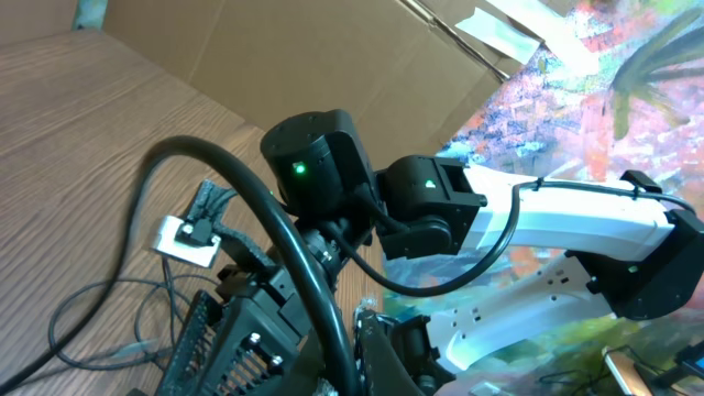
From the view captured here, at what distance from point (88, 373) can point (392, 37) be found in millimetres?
761

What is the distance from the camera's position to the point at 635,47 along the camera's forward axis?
77.1 cm

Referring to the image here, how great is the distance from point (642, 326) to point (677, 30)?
3.255 feet

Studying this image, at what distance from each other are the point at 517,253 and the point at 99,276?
3.559 ft

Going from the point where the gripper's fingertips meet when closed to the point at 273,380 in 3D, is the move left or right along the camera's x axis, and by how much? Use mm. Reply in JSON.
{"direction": "left", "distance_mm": 49}

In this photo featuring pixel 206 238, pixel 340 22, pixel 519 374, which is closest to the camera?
pixel 206 238

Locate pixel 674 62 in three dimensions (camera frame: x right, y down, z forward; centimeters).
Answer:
(70.8, -30.0, 77.9)

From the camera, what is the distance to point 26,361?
0.346 meters

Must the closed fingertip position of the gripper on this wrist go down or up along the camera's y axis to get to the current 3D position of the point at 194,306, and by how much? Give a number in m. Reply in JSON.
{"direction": "down", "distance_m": 0.050}

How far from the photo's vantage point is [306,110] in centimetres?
88.1

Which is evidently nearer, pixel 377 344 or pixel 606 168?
pixel 377 344

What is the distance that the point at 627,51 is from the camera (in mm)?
776

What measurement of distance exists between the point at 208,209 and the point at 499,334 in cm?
35.1

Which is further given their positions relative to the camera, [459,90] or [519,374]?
[519,374]

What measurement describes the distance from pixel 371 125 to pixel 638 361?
1349mm

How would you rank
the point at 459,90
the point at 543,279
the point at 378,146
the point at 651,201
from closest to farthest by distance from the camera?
the point at 651,201, the point at 543,279, the point at 459,90, the point at 378,146

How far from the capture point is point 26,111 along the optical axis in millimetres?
538

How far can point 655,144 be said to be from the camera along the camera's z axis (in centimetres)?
88.6

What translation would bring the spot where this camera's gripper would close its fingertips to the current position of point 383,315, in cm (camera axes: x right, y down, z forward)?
(5.7, 18.4, 57.4)

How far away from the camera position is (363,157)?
27.3cm

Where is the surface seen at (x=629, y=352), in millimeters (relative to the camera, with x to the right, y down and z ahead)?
(1022, 569, 1307)

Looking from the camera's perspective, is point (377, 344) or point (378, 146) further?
point (378, 146)

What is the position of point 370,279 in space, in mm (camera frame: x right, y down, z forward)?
(35, 169, 747)

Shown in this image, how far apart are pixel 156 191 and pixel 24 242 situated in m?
0.187

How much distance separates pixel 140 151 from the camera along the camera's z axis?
0.618 meters

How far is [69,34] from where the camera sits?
725mm

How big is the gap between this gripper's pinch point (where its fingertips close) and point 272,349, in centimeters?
14.5
